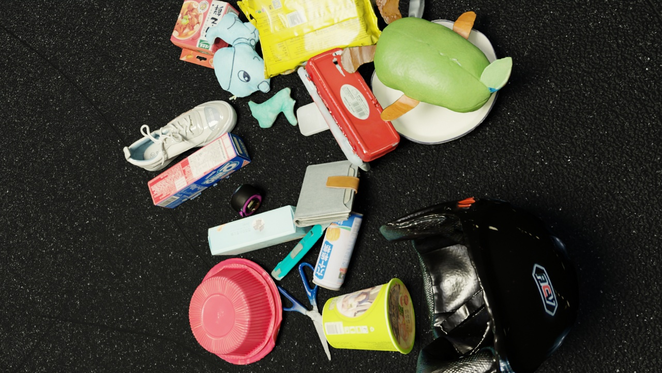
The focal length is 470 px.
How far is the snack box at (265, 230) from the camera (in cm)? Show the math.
Endpoints: (211, 253), (310, 227)
Physical span ≈ 18.4 cm
Apparent span = √((310 - 211)² + (253 - 227)²) = 102 px
Depth = focal length × physical span / apparent span = 470 × 18.4 / 102 = 84.8 cm
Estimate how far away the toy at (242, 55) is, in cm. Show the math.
Endpoints: (227, 13), (247, 96)
Physical span ≈ 16.5 cm
Apparent span = √((247 - 227)² + (96 - 13)²) = 85 px
Depth = focal length × physical span / apparent span = 470 × 16.5 / 85 = 91.2 cm
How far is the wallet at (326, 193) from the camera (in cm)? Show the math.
Endpoints: (326, 162), (326, 223)
Physical span ≈ 10.2 cm
Apparent span = 223 - 162 = 61 px
Depth = focal length × physical span / apparent span = 470 × 10.2 / 61 = 78.6 cm
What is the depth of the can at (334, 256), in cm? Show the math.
Endpoints: (352, 212), (328, 289)
Physical span ≈ 13.6 cm
Apparent span = √((352 - 328)² + (289 - 212)²) = 81 px
Depth = focal length × physical span / apparent span = 470 × 13.6 / 81 = 78.9 cm
